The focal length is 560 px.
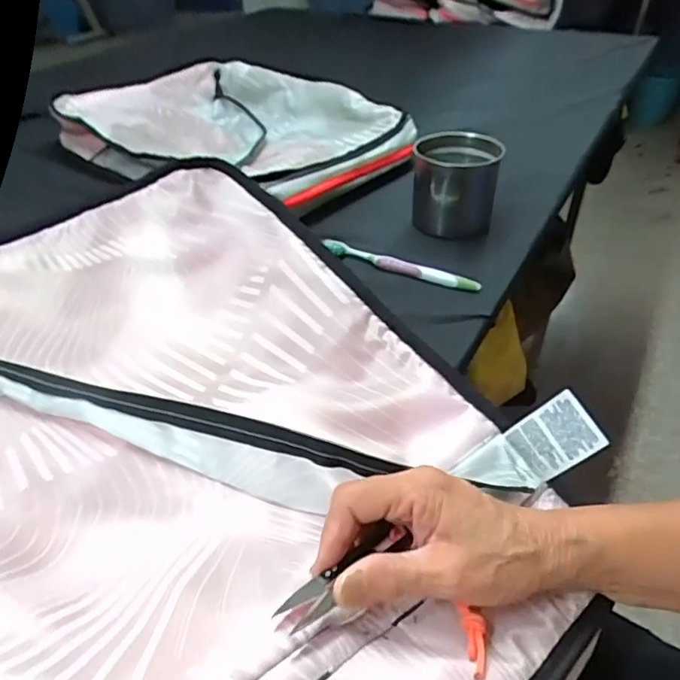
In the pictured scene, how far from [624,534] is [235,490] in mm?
226

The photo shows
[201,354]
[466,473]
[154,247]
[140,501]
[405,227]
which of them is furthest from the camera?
[405,227]

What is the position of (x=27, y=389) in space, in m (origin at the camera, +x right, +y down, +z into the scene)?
(-0.217, 0.034, 0.389)

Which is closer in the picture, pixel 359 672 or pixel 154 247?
pixel 359 672

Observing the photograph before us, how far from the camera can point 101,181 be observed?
32.35 inches

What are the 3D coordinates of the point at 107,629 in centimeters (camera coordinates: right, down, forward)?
(-10.9, 13.6, 26.3)

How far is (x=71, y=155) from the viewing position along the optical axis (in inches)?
34.84

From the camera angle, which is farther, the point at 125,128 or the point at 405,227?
the point at 125,128

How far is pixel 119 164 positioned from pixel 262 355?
0.519 m

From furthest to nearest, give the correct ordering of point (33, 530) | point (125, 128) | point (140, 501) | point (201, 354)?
point (125, 128) → point (201, 354) → point (140, 501) → point (33, 530)

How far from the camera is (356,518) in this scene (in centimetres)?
29.6

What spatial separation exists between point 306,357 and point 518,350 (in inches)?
20.60

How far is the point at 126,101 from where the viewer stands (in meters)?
0.939

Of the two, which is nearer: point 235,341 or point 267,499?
point 267,499

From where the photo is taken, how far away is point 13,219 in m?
0.862

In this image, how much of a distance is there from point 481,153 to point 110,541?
1.930 feet

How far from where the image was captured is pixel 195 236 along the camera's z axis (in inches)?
19.40

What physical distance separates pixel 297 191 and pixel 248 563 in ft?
1.627

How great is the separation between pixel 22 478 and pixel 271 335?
0.192m

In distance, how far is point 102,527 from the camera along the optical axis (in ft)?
1.036

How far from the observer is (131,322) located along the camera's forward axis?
1.473 ft

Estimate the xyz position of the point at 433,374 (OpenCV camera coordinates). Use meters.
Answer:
(0.069, 0.025, 0.411)

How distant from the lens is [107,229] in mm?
488
